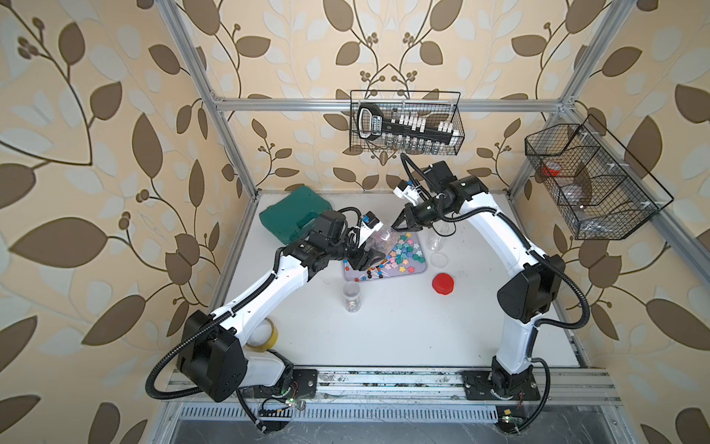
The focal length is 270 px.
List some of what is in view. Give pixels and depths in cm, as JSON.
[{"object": "open clear jar of candies", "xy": [351, 291], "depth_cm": 84.6}, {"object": "clear jar lid", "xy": [439, 260], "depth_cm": 101.2}, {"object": "black socket set holder", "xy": [411, 133], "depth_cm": 84.9}, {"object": "red lidded jar in basket", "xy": [553, 169], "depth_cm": 82.5}]
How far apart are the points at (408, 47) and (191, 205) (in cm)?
82.2
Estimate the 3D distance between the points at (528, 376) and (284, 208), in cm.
96.7
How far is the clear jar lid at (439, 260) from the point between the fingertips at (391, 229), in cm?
32.3
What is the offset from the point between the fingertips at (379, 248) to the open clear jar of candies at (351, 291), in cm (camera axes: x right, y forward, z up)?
-8.2, 6.9, -14.2
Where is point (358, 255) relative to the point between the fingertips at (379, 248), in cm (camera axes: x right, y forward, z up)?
-5.6, -8.8, -0.9
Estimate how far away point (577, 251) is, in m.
0.890
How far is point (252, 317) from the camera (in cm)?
44.7
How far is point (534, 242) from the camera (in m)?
1.113
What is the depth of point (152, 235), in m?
0.704
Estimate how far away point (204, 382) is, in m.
0.422
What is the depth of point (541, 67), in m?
0.854
